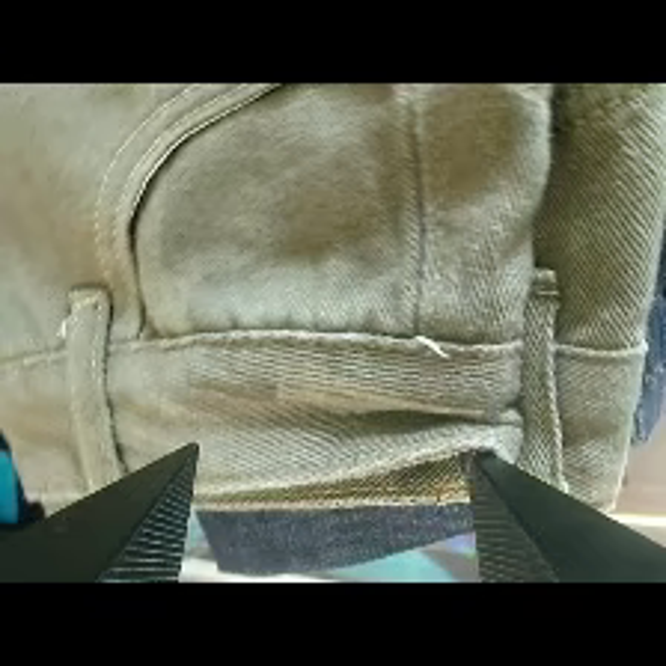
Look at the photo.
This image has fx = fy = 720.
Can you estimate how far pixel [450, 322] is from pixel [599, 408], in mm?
41 mm

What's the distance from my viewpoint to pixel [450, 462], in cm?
15.8 cm

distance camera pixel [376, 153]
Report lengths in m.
0.158 m

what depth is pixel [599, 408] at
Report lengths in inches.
6.5 in

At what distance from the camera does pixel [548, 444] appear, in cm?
16.6 cm

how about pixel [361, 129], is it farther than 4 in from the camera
yes

